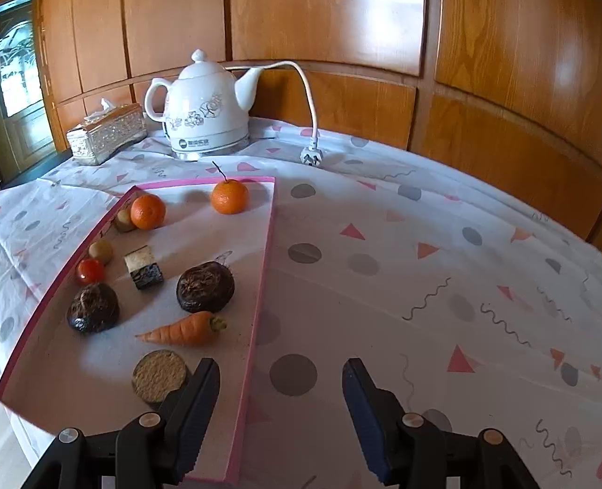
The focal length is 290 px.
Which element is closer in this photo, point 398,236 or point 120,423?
point 120,423

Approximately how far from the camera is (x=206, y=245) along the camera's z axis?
263 mm

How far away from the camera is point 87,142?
45.8 centimetres

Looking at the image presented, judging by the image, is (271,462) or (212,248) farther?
(212,248)

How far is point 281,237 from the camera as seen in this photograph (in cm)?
27.8

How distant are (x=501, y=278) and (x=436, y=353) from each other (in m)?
0.152

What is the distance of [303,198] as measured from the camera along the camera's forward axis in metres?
0.342

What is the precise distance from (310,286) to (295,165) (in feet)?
0.644

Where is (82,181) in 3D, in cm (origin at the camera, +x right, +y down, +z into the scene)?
(-41.5, -14.1, 43.2)

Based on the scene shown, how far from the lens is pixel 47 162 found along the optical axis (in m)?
0.593

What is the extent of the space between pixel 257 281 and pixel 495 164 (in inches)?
16.48

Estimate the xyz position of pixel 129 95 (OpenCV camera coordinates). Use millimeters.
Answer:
(-485, -466, 660)

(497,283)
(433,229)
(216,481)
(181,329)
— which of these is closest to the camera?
(216,481)

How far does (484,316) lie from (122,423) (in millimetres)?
301

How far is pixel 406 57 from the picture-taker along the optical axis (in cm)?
36.1

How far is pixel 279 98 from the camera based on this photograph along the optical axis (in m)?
0.504

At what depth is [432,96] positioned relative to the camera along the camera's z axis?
15.01 inches

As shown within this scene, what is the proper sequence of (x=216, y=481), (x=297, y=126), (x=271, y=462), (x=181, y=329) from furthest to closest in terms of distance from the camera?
(x=297, y=126)
(x=181, y=329)
(x=271, y=462)
(x=216, y=481)

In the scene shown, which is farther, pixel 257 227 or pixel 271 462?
pixel 257 227

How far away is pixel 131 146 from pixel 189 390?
2.135ft

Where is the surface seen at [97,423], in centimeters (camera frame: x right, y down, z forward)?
(-12.9, 10.9, 12.1)

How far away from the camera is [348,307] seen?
218mm

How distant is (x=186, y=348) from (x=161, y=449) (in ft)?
0.417
